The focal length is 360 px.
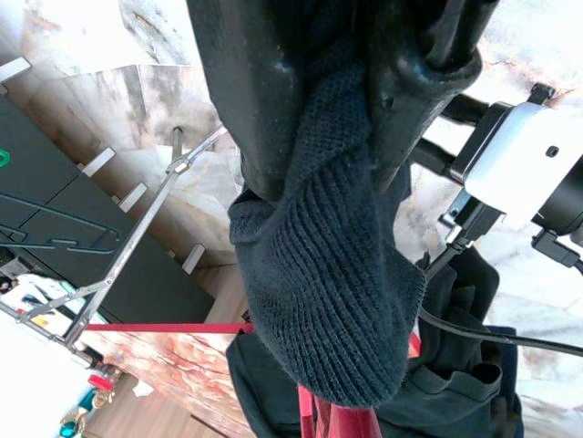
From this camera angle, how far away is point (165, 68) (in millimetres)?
1054

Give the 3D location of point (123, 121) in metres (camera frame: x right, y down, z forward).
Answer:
(-0.579, -0.365, 1.258)

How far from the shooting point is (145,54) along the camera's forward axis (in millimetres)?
1042

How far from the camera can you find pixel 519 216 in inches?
6.72

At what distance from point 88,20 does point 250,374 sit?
1072mm

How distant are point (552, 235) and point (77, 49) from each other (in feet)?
4.344

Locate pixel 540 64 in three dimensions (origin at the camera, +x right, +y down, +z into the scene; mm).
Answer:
(546, -351, 772)

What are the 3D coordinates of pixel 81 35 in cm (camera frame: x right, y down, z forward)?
(-61.6, -56.8, 106.5)

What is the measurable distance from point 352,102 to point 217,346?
665 mm

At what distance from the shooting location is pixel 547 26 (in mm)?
728

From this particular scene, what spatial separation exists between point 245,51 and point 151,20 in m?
1.108

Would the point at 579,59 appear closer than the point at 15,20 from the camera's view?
Yes

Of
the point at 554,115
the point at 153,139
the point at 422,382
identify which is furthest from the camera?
the point at 153,139

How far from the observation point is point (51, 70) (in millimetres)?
1204

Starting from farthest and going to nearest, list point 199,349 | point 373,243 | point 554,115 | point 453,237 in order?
point 199,349
point 453,237
point 554,115
point 373,243

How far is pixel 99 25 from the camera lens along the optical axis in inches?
40.36

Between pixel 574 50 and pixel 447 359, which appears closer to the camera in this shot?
pixel 447 359

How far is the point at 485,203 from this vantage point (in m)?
0.176

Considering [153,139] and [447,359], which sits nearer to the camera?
[447,359]

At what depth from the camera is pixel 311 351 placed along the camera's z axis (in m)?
0.060

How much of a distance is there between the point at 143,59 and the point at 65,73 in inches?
13.49

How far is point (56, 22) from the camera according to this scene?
106.7cm

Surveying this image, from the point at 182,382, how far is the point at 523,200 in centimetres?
94.0
